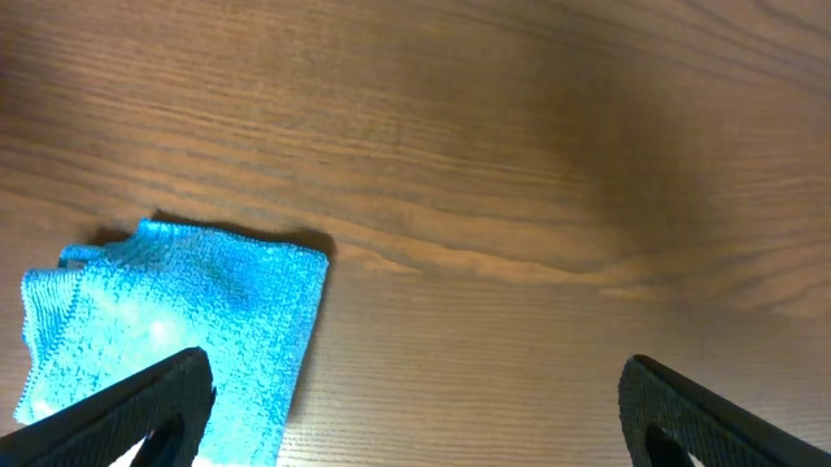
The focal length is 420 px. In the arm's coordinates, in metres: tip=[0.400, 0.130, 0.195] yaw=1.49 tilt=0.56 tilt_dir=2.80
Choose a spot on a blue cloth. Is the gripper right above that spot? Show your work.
Blue cloth: at (169, 291)
Where the gripper would land: (367, 312)
Offset right in the image ≈ -0.114 m
Offset up in the image ≈ 0.016 m
Image right, in the arm's axes = (cos(yaw), sin(yaw)) = (cos(1.49), sin(1.49)) = (0.081, 0.997)
Image up, in the arm's axes = (-sin(yaw), cos(yaw)) = (-0.997, 0.081)
Move = offset right × image right + offset up × image up = -0.114 × (0.081, 0.997) + 0.016 × (-0.997, 0.081) = (-0.025, -0.112) m
New position = tip + move = (0.400, 0.130) + (-0.025, -0.112) = (0.375, 0.018) m
Length of the move = √((-0.025)² + (-0.112)²) = 0.115 m
Lined up (within 0.02 m)? 0.115 ≥ 0.02, so no
